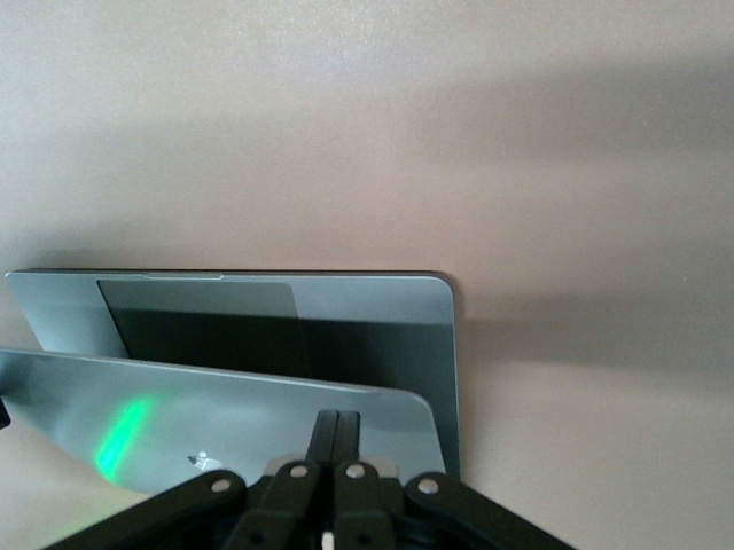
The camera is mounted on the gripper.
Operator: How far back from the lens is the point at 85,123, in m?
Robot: 0.234 metres
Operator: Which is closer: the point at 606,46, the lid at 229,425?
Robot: the point at 606,46
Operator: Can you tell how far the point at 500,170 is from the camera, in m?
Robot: 0.189 metres
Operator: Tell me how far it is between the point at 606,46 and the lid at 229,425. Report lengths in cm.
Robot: 22.9 centimetres
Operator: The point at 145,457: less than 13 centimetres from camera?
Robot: no
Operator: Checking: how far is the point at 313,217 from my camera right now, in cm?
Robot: 22.3 centimetres
